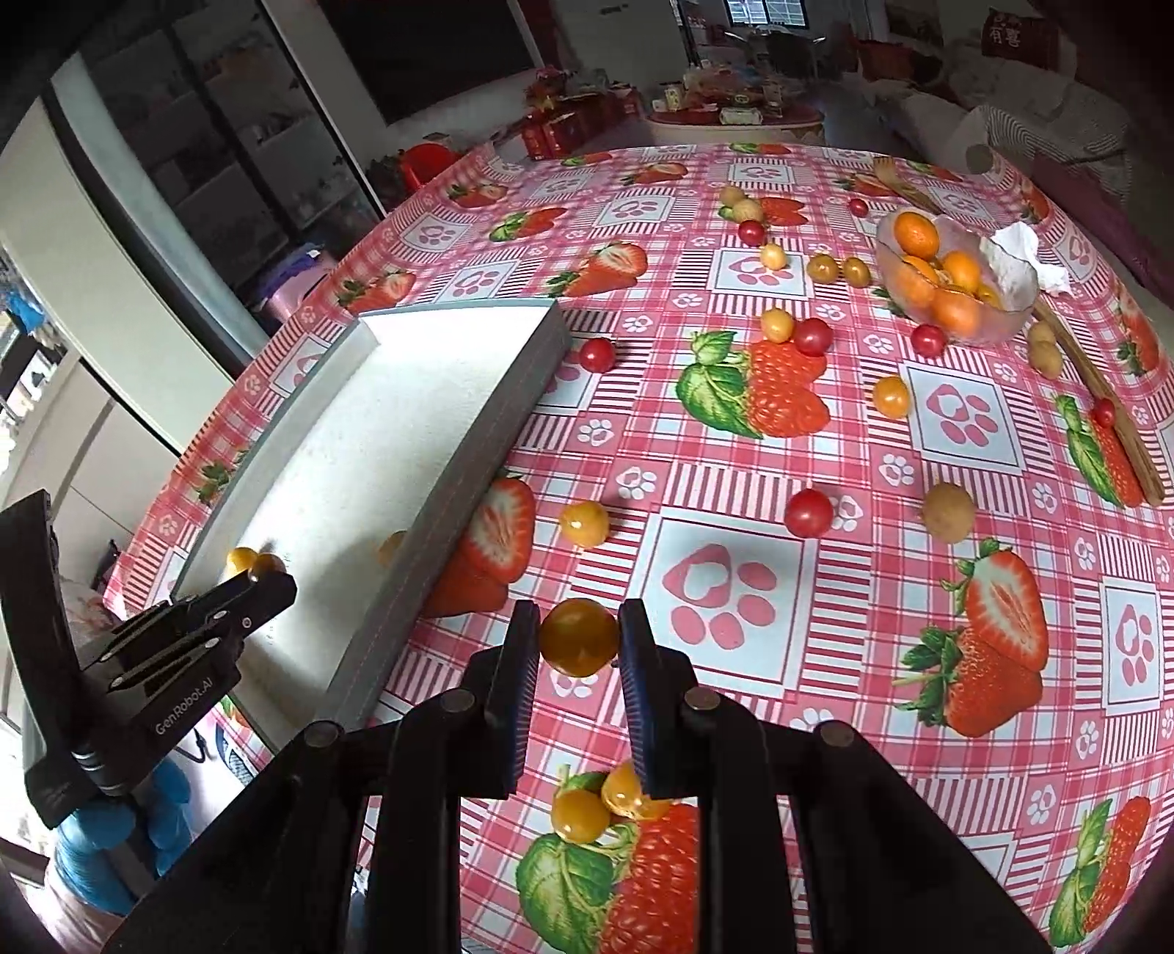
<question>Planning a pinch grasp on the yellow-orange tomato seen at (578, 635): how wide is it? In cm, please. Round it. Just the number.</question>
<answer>2</answer>
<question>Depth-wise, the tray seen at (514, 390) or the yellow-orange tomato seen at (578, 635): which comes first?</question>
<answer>yellow-orange tomato</answer>
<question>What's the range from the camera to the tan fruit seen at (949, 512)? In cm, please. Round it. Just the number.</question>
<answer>14</answer>
